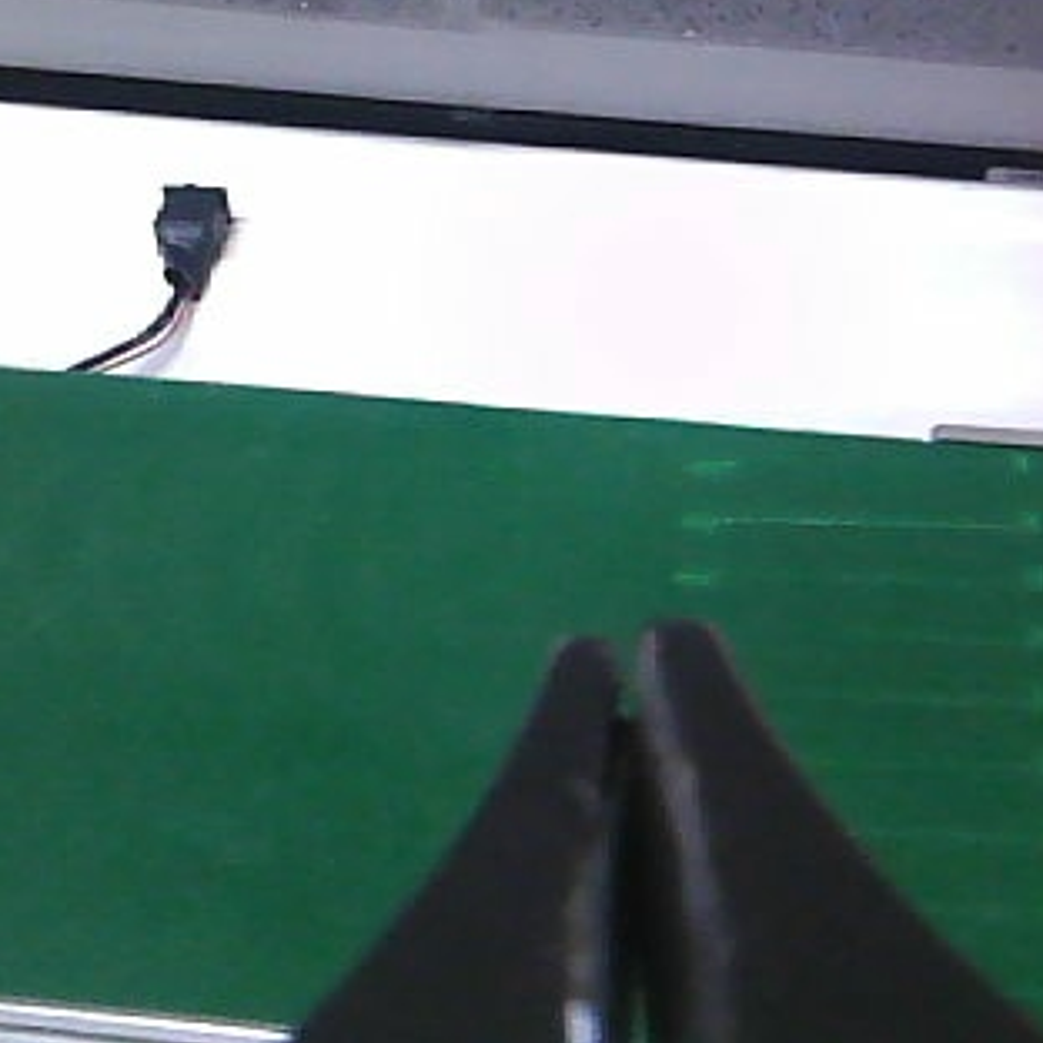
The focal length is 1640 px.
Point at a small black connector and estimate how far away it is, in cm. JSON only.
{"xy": [195, 218], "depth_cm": 51.6}
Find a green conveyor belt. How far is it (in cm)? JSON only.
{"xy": [61, 686], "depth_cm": 34.1}
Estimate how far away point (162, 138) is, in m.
0.568
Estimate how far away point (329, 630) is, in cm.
35.0
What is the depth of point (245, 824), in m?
0.320
